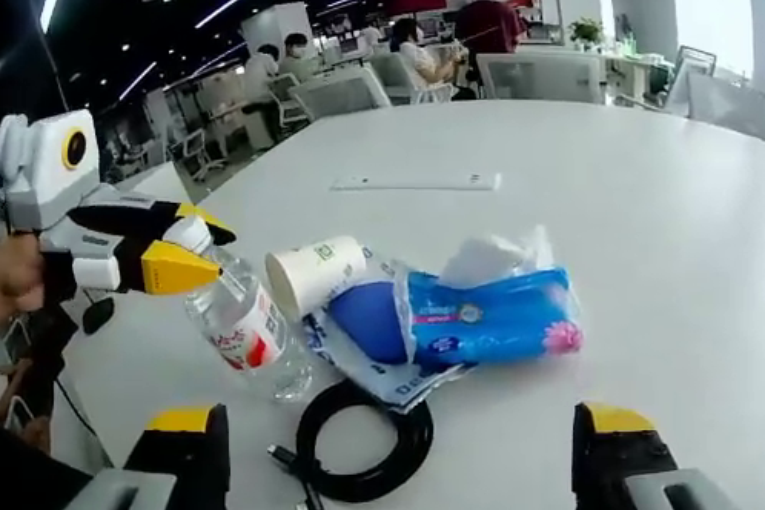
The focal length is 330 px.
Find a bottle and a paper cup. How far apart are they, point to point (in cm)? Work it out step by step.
Bottle: at (231, 311), depth ≈ 19.8 cm
Paper cup: at (309, 274), depth ≈ 28.4 cm
Offset across the image ≈ 4.1 cm
Depth offset = 28.4 − 19.8 = 8.6 cm
Total distance = √(offset across the image² + depth offset²) = √(4.1² + 8.6²) = 9.5 cm
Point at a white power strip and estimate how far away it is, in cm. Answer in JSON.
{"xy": [463, 182], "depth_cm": 50.9}
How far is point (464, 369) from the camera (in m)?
0.219
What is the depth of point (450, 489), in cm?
18.4
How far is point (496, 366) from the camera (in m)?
0.253
